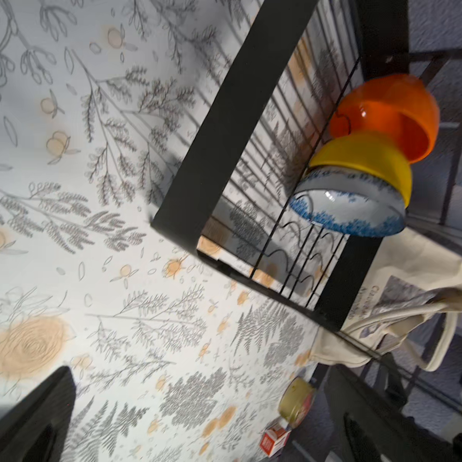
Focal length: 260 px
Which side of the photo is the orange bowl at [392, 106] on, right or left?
right
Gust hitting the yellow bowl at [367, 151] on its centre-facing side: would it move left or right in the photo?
right
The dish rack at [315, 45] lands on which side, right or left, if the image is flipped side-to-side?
left
